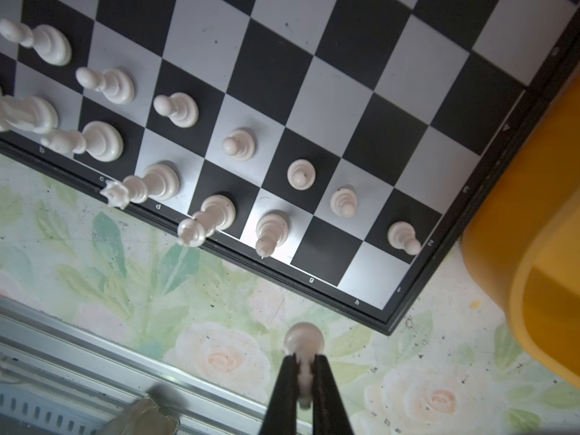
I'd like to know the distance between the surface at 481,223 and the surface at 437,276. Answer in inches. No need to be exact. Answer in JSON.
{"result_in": 2}

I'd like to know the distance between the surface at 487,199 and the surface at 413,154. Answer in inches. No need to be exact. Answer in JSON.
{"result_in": 2}

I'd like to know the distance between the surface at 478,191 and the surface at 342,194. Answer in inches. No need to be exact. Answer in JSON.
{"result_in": 3}

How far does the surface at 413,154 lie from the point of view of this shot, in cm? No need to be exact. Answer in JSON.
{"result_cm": 14}

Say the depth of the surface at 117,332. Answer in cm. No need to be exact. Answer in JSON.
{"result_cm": 21}

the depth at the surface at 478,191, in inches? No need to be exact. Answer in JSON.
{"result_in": 5}

